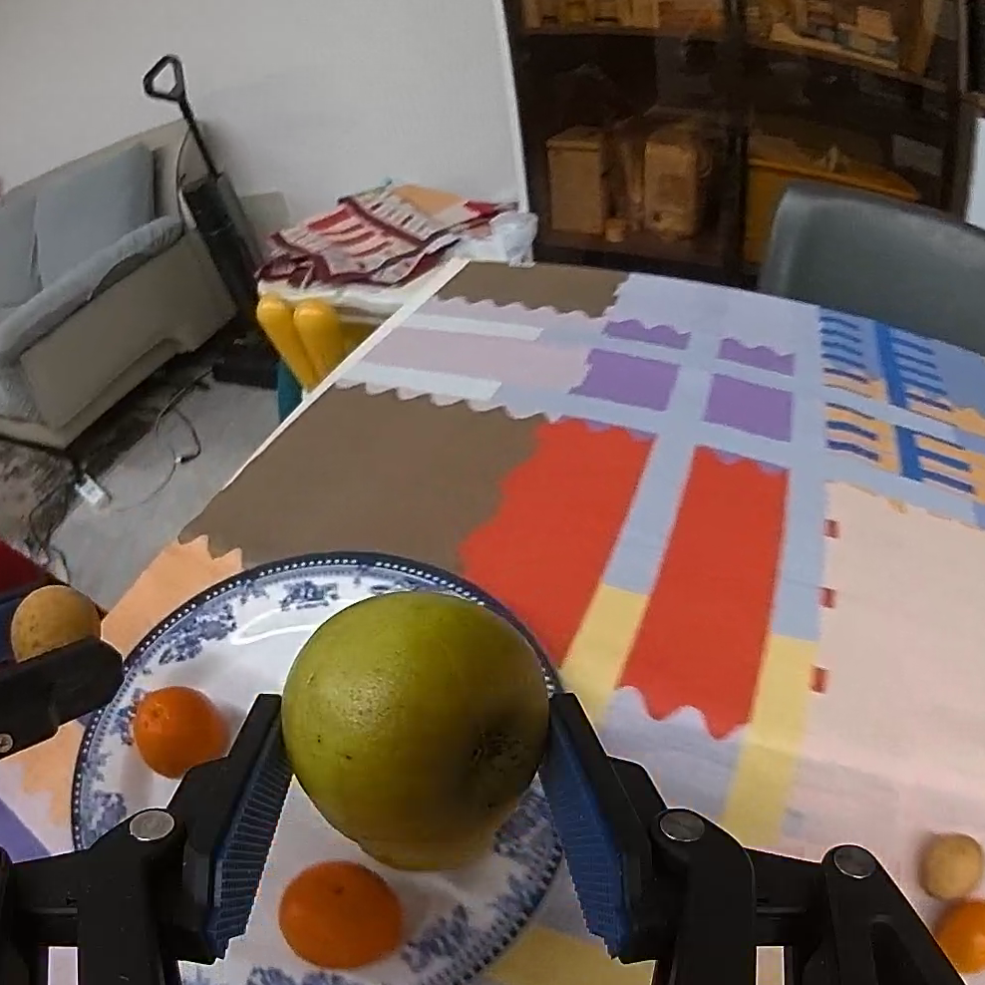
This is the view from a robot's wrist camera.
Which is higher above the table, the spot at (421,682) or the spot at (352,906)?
the spot at (421,682)
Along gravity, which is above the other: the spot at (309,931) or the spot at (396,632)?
the spot at (396,632)
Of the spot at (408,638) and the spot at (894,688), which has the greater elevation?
the spot at (408,638)
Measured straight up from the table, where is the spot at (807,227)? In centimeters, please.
5.8 cm
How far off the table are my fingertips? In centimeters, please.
11.4 cm
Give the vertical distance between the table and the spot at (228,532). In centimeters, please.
0.0 cm
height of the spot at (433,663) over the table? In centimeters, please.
15.2 cm
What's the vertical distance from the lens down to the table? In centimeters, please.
23.2 cm
